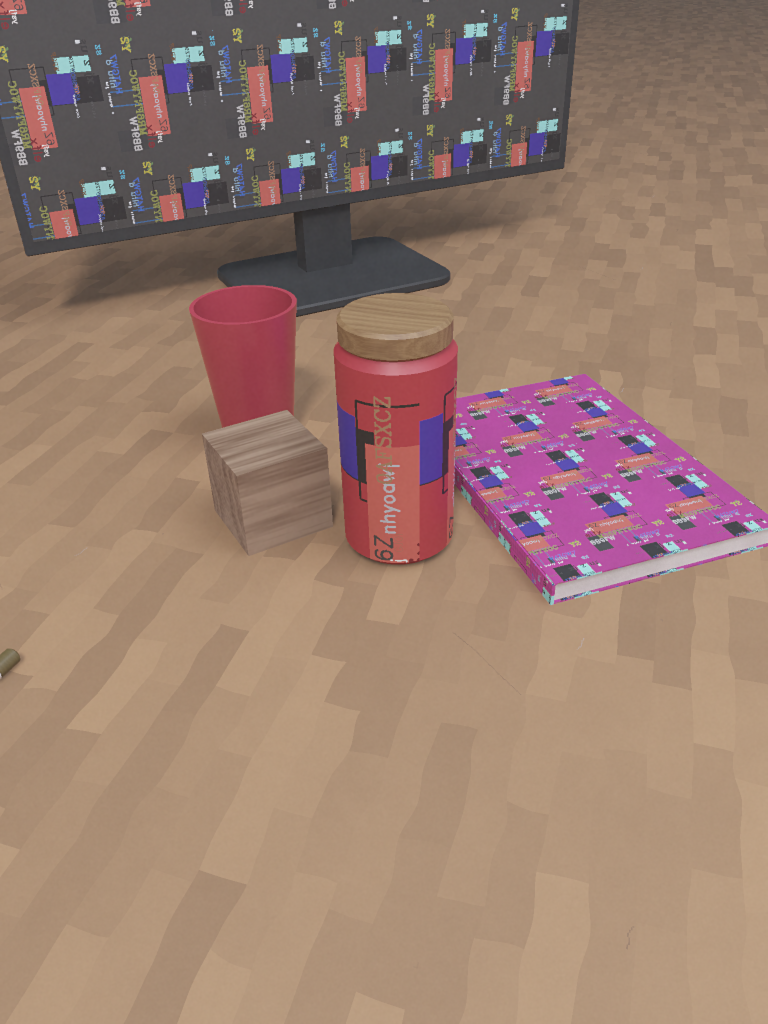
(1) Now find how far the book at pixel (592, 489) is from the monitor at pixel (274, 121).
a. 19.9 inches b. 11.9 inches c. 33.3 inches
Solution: a
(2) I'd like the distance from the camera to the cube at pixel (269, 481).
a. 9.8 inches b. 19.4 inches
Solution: b
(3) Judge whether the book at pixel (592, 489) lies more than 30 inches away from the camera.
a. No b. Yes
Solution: a
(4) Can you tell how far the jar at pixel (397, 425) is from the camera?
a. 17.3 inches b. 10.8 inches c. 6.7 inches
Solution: a
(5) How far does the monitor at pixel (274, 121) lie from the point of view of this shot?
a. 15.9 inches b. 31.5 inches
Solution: b
